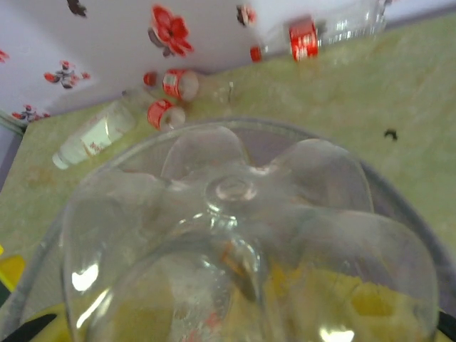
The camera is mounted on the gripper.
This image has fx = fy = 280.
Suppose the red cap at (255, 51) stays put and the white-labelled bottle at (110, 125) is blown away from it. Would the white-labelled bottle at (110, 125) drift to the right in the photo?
no

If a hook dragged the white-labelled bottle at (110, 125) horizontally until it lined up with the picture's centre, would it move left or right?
right

